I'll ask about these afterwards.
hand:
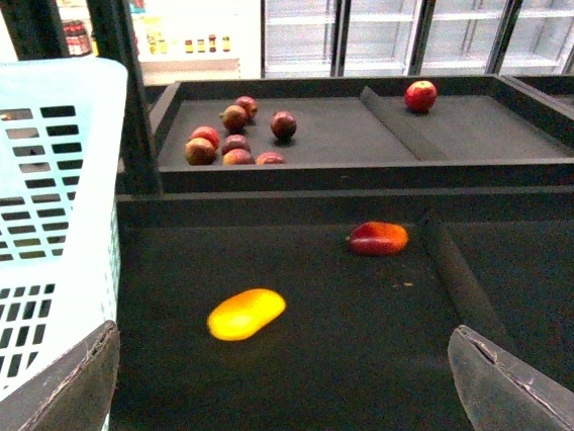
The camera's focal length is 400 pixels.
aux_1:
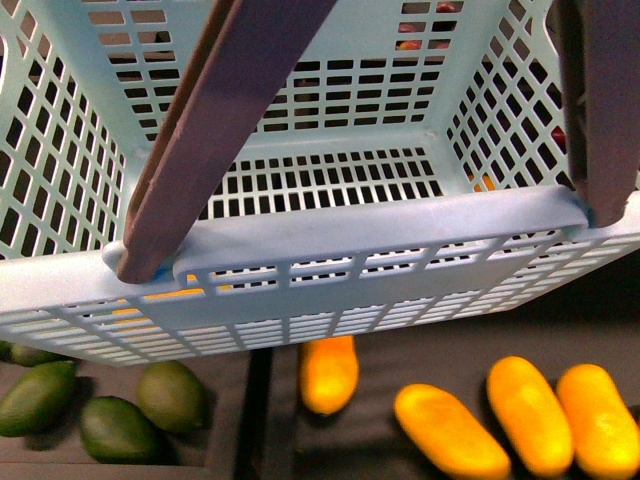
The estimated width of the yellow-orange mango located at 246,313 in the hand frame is 61 millimeters.
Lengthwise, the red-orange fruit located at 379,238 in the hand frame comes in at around 105 millimeters.
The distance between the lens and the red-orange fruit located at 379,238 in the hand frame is 726 millimeters.
